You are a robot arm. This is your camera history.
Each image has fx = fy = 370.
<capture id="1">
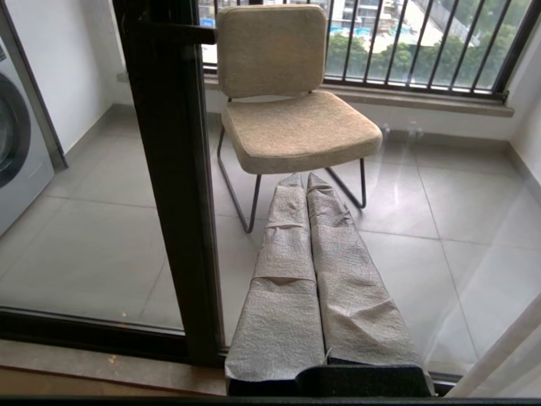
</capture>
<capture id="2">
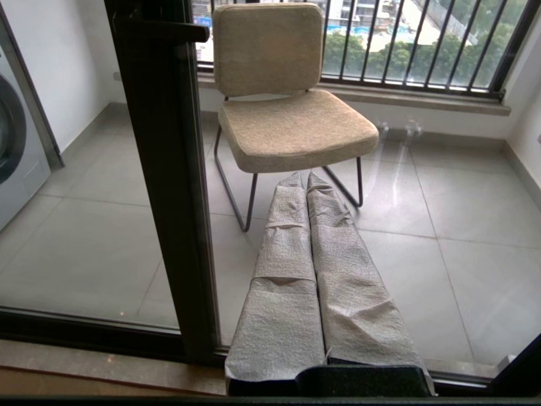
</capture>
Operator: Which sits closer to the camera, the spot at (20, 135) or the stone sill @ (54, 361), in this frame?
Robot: The stone sill @ (54, 361)
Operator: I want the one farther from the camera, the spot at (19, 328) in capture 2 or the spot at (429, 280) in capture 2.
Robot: The spot at (429, 280) in capture 2
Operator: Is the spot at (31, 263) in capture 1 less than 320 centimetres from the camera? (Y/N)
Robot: Y
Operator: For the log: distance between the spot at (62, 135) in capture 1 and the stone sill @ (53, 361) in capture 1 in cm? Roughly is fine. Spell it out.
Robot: One hundred twelve centimetres
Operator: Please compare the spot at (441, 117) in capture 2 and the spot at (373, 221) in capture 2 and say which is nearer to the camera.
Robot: The spot at (373, 221) in capture 2
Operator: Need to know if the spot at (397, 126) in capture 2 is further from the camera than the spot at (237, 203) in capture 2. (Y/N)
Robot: Y
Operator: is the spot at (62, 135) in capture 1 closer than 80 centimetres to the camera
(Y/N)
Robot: N
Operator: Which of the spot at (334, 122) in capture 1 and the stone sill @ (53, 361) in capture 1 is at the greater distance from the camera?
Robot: The spot at (334, 122) in capture 1
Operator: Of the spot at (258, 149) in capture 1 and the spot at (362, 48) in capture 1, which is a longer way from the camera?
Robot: The spot at (362, 48) in capture 1
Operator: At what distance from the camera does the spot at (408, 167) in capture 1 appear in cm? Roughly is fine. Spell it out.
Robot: One hundred ninety-six centimetres
